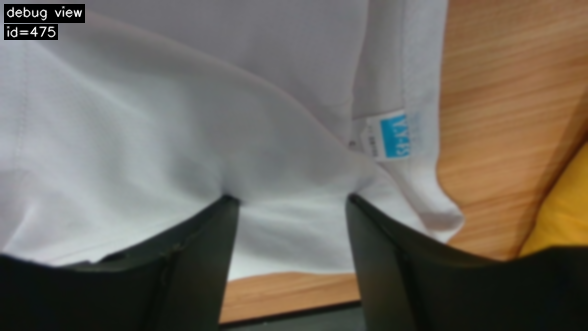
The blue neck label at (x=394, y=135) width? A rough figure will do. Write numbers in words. twenty millimetres
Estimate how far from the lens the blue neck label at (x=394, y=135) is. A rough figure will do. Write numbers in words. one hundred twenty-five millimetres
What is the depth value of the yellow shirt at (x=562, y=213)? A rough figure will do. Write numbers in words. one hundred fifty-eight millimetres
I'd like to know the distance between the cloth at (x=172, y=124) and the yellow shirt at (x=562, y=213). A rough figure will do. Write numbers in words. two hundred two millimetres
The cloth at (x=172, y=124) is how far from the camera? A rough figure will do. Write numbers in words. one hundred fifteen millimetres
